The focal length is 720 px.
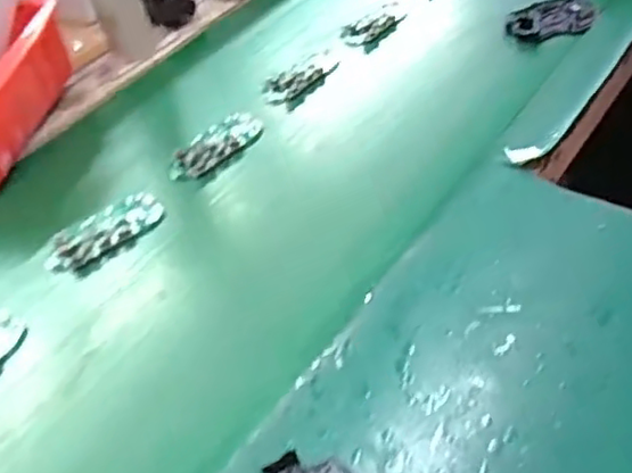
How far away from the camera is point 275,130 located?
73.3 cm

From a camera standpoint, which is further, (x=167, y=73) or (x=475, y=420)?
(x=167, y=73)

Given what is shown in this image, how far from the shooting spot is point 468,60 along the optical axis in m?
0.763

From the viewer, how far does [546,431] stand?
443 mm

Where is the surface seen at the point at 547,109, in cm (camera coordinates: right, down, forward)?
(22.1, -12.2, 66.4)

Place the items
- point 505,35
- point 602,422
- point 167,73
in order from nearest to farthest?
1. point 602,422
2. point 505,35
3. point 167,73

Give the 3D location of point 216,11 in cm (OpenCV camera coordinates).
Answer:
(-11.5, -27.4, 90.4)

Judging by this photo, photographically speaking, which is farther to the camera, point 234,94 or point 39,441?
point 234,94

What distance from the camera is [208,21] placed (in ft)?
2.931

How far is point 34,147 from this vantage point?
0.778 meters

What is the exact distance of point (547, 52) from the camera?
74.2cm

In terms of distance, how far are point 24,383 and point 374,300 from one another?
0.261 m

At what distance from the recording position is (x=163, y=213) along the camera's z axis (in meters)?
0.653

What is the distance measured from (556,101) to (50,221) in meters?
0.490

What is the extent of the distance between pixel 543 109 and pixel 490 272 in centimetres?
21.8

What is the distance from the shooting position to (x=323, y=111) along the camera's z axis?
0.751 m

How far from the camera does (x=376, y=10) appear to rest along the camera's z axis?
33.10 inches

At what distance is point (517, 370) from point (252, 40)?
1.780 feet

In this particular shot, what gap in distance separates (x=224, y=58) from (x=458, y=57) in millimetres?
271

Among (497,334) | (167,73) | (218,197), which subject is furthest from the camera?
(167,73)

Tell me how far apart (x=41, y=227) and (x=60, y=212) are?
2.4 cm

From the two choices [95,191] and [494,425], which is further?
[95,191]

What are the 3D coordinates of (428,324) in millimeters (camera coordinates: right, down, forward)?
(83, 64, 516)
